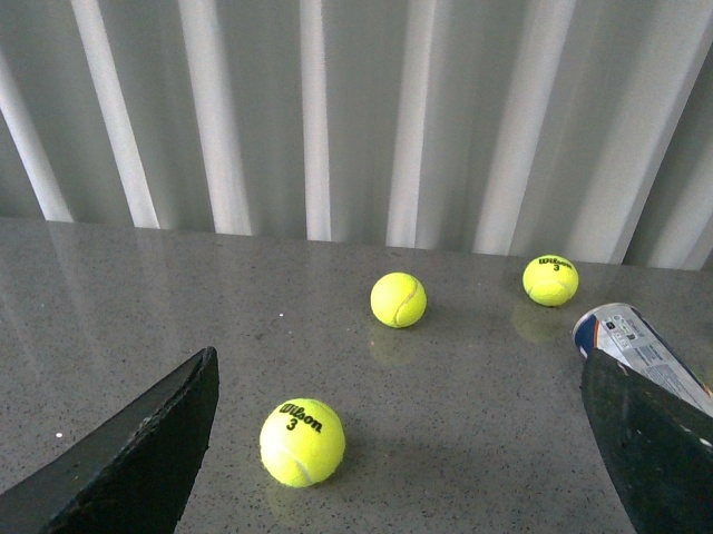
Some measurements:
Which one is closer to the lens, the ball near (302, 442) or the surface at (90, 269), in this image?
The ball near (302, 442), it seems.

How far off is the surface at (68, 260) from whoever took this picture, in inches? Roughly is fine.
Approximately 25 inches.

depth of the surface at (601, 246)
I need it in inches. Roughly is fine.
Maybe 28 inches.

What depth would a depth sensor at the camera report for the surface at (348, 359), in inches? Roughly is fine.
The depth is 19 inches.

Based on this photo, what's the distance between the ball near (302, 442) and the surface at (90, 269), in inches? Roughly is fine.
It's about 18 inches.

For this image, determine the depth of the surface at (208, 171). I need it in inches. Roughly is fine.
Roughly 27 inches.

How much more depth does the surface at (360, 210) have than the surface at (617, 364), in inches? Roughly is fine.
By about 25 inches.

